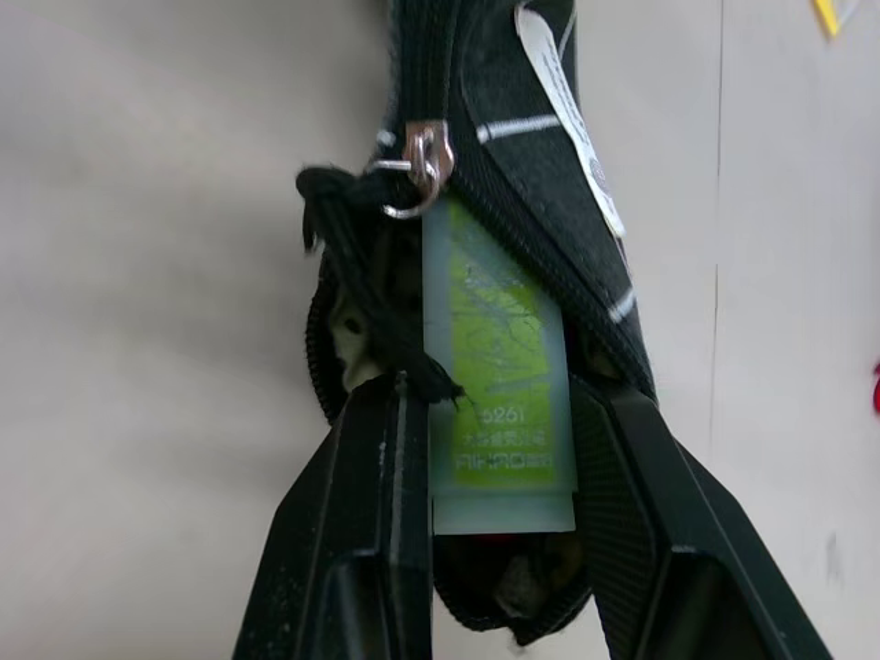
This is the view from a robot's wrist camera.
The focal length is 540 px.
Operator: Is the light-green highlighter at (497, 385) more than 3 cm wide, edge to edge?
Robot: no
Operator: How long is the light-green highlighter at (497, 385) from one end to the other (cm)?
Robot: 4.7 cm
